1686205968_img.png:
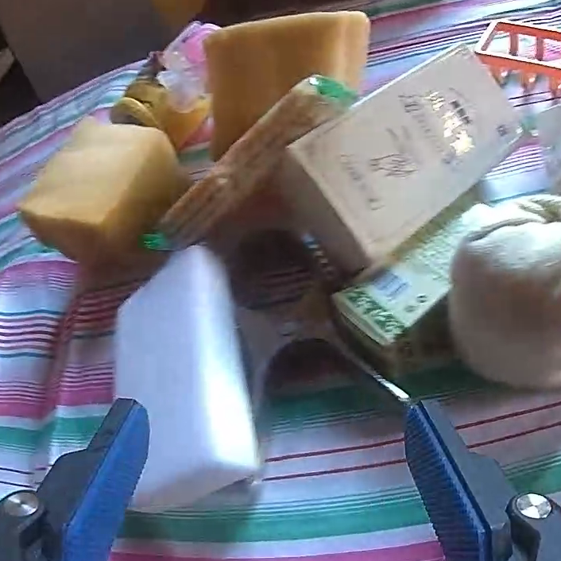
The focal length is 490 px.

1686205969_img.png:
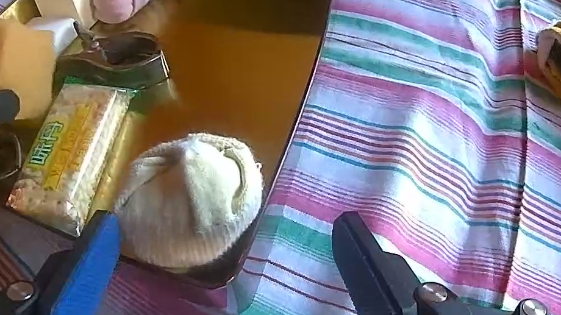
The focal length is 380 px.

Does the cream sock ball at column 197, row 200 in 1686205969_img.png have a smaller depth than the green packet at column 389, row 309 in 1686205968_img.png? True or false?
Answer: True
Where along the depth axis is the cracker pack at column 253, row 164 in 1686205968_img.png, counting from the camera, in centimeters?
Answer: 20
